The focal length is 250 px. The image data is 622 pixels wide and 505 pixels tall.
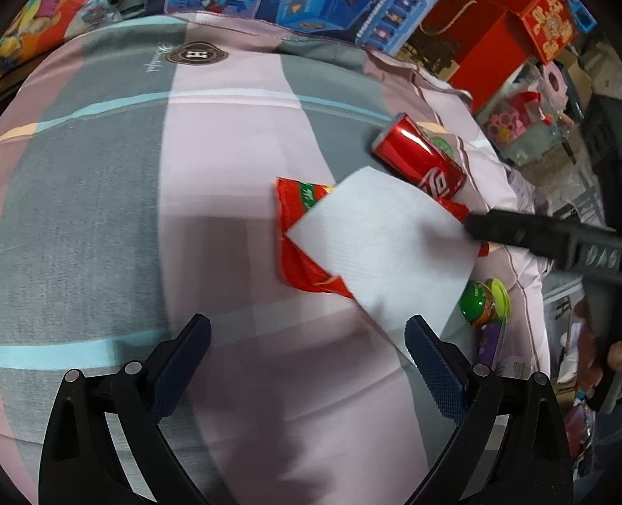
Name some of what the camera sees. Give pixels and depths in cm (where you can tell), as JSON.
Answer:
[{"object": "green-lidded cup", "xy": [480, 302], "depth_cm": 19.0}, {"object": "red box", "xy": [494, 41]}, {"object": "white paper napkin", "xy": [386, 251], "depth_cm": 16.1}, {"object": "red snack wrapper", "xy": [293, 250], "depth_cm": 14.7}, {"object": "red soda can", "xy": [417, 159], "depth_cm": 20.4}]

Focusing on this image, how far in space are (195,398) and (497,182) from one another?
50.9cm

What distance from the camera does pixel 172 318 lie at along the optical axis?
0.361ft

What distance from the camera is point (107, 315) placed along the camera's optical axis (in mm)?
95

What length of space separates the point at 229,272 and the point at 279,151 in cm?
10.8

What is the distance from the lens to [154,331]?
4.06 inches

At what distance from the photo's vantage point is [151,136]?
0.14 metres

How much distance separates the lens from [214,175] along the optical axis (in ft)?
0.50

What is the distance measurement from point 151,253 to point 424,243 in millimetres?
180

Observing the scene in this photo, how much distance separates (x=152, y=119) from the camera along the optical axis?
0.15 m

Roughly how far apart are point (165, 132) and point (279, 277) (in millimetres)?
143

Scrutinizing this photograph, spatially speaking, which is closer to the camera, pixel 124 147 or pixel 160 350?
pixel 160 350

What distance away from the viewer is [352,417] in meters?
0.12

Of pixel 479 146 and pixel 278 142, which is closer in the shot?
pixel 278 142

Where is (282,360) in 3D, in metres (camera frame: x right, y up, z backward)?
(-0.015, -0.059, -0.124)

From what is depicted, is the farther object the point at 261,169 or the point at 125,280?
the point at 261,169

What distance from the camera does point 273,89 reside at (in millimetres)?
222

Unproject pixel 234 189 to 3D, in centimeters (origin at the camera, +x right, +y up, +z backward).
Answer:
(-5.1, 4.2, -15.5)
